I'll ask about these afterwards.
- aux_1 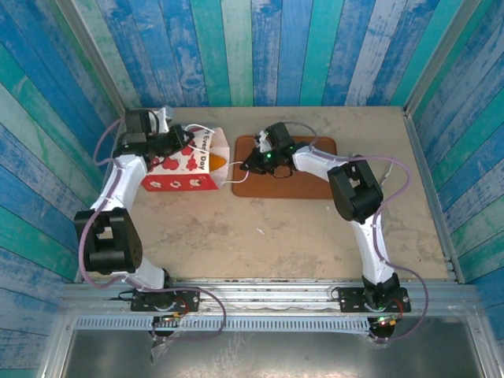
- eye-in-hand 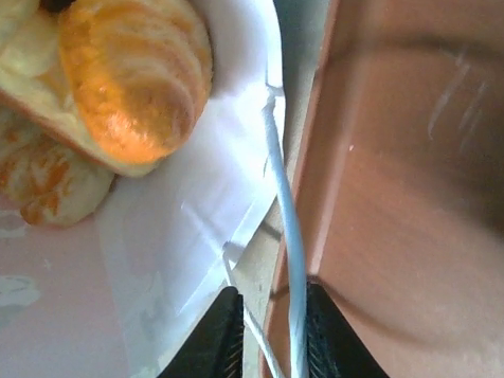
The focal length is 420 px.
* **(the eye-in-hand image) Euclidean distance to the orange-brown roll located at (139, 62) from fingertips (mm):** 82
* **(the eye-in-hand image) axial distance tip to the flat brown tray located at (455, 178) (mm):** 22
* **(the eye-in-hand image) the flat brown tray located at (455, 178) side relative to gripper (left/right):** right
